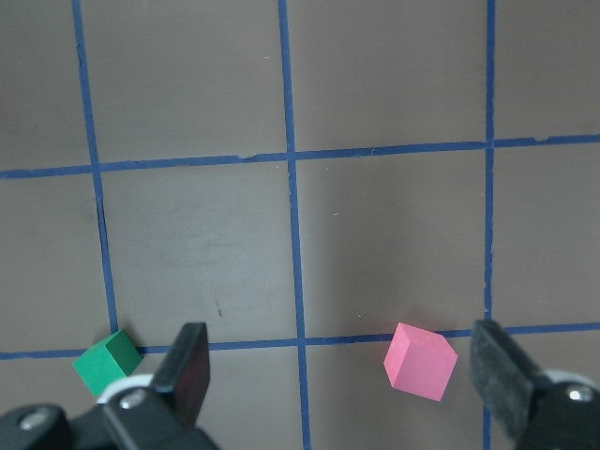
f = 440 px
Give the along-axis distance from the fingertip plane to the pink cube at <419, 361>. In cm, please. 30.8 centimeters
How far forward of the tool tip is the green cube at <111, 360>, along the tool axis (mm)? 318 millimeters
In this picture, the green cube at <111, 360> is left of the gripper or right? left
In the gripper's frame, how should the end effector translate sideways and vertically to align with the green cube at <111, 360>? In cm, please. 25.0 centimeters left; 19.3 centimeters down
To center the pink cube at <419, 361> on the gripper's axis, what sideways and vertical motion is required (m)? 0.108 meters right; 0.184 meters down
